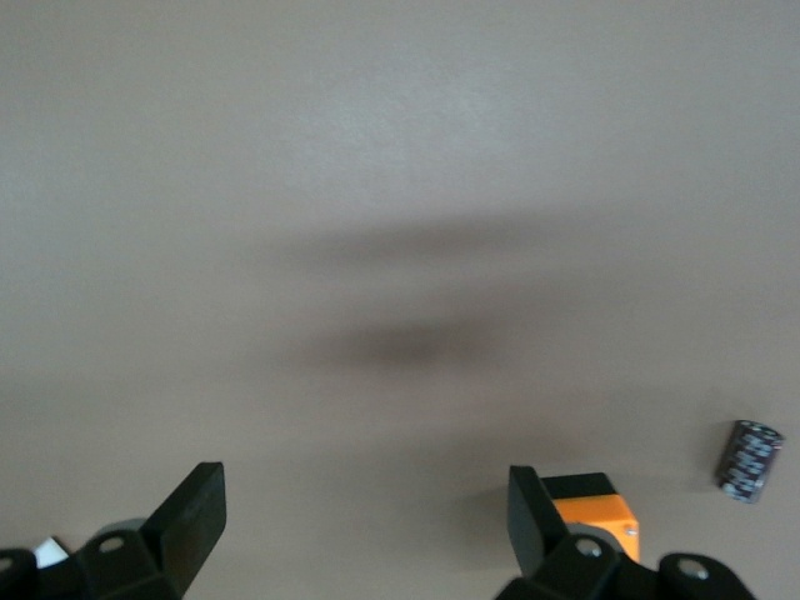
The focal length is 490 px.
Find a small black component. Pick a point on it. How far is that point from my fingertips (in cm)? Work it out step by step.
Where the fingertips would meet: pixel (371, 478), depth ≈ 16.4 cm
Small black component: pixel (748, 460), depth ≈ 39.4 cm
Forward = object depth - fingertip depth = 39.4 - 16.4 = 23.0 cm
Right of the fingertips ≈ 29.4 cm
Down from the fingertips ≈ 7.1 cm
Total distance = √(forward² + right² + down²) = √(23.0² + 29.4² + 7.1²) = 38.0 cm
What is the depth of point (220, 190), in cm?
37.9
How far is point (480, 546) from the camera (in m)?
0.453
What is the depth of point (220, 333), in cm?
40.9
